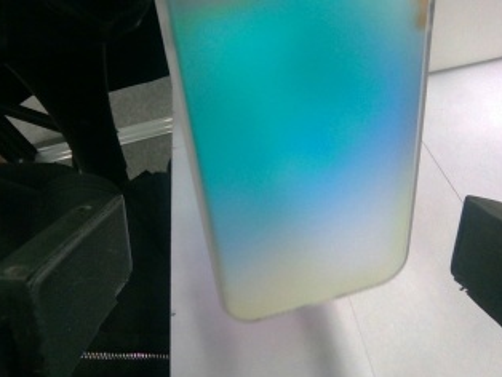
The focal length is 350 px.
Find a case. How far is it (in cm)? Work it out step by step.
Position in the image: (296, 150)
Opposite edges: (192, 159), (418, 159)
Size in the image = 418 - 192 = 226 px
Actual size: about 7.4 cm
Distance = focal length * actual size / size in the image = 350 * 7.4 / 226 = 11.5 cm
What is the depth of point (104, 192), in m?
0.300
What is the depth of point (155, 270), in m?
0.258
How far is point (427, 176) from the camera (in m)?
0.248
